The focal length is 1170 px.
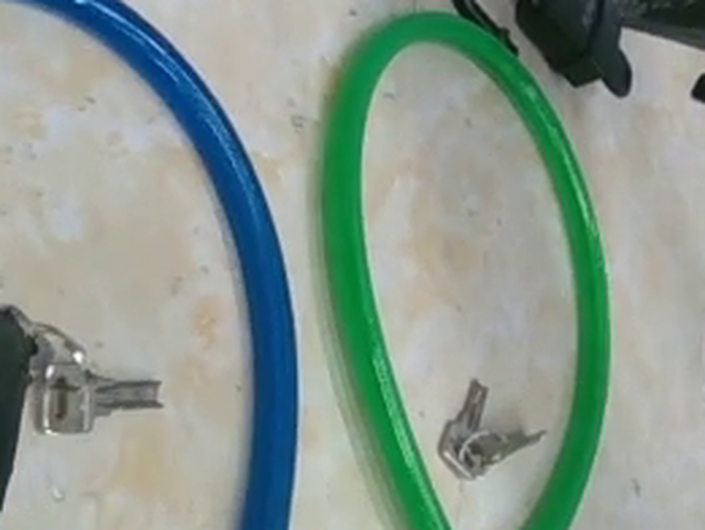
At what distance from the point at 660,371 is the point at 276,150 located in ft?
0.89

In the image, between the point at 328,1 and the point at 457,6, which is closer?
the point at 328,1

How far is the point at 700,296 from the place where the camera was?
0.64 meters

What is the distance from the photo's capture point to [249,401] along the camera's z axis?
1.155ft

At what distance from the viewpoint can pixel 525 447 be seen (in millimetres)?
465

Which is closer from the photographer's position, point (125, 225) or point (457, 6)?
point (125, 225)

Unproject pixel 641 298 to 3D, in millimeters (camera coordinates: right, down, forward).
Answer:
(142, 16, 574)

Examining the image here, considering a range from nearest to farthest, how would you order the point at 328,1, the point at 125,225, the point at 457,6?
1. the point at 125,225
2. the point at 328,1
3. the point at 457,6

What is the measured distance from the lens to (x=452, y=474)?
16.65 inches

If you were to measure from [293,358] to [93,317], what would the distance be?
6.8 cm

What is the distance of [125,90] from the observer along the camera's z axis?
34.0cm

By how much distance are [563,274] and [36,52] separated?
0.28 metres

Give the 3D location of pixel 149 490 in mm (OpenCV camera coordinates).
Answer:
(-54, 60, 316)

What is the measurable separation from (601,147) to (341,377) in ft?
0.82

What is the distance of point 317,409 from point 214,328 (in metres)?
0.05

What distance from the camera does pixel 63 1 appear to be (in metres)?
0.32

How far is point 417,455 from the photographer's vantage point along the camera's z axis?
1.275 feet

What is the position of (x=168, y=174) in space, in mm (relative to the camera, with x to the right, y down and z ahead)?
(-54, -27, 346)

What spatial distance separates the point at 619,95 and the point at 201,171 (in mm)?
296

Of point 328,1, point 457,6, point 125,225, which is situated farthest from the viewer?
point 457,6

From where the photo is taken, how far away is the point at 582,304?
521mm

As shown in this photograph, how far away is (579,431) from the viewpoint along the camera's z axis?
0.49 m
